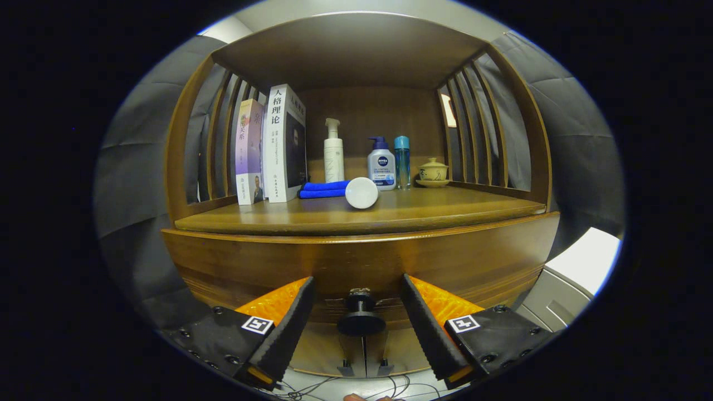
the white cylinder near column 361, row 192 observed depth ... 20.3 cm
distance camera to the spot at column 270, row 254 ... 13.6 cm
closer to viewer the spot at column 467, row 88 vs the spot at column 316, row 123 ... the spot at column 467, row 88
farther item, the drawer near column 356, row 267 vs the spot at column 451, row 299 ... the drawer near column 356, row 267
